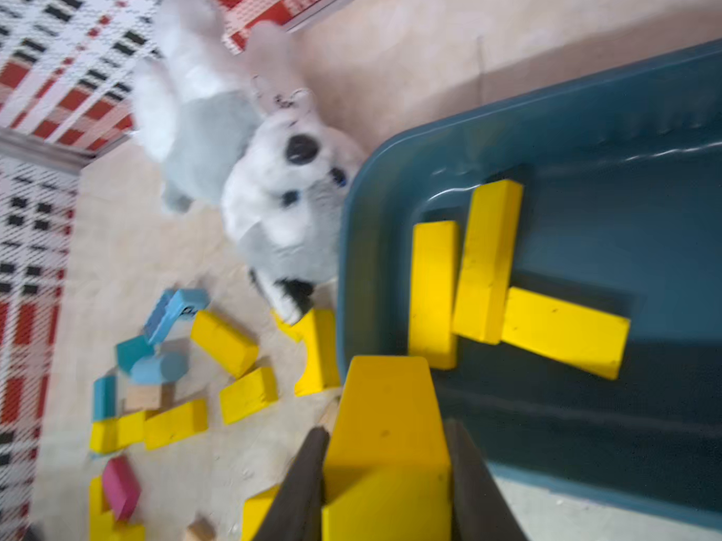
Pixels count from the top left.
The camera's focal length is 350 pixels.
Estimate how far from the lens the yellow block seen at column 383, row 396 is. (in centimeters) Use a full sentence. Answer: In camera coordinates, the yellow block seen at column 383, row 396 has a depth of 9.5 centimeters.
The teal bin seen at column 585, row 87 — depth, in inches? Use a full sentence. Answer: The camera sees the teal bin seen at column 585, row 87 at a depth of 5.8 inches.
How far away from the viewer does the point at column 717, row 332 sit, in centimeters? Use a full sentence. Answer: In this image, the depth of the point at column 717, row 332 is roughly 16.0 centimeters.
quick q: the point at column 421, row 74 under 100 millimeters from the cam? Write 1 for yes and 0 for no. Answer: 0
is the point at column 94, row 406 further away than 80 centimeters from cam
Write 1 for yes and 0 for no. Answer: 0
